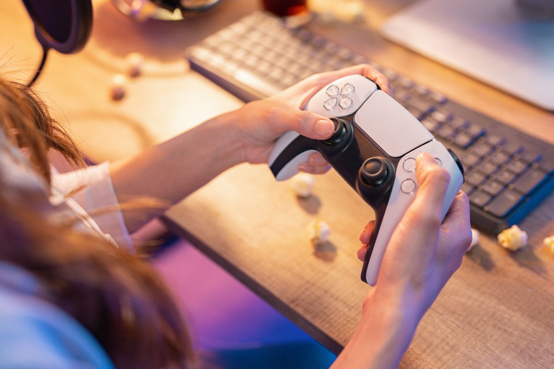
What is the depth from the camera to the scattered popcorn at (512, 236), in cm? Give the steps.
Edges: (500, 246), (525, 232)
True size across the line of sight ≈ 2.8 cm
Size in the image = √((525 - 500)² + (246 - 232)²) = 29 px
Focal length ≈ 500 px
Depth = focal length × true size / size in the image = 500 × 2.8 / 29 = 48.3 cm
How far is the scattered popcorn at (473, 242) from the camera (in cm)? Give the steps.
Edges: (473, 228), (468, 251)
True size across the line of sight ≈ 2.4 cm
Size in the image = √((473 - 468)² + (251 - 228)²) = 24 px
Depth = focal length × true size / size in the image = 500 × 2.4 / 24 = 50.0 cm
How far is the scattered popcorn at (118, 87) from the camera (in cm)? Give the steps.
Edges: (121, 74), (115, 101)
True size across the line of sight ≈ 3.9 cm
Size in the image = √((121 - 115)² + (101 - 74)²) = 28 px
Depth = focal length × true size / size in the image = 500 × 3.9 / 28 = 69.6 cm
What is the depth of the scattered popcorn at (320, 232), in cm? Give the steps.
Edges: (308, 231), (330, 231)
True size across the line of sight ≈ 2.3 cm
Size in the image = 330 - 308 = 22 px
Depth = focal length × true size / size in the image = 500 × 2.3 / 22 = 52.3 cm
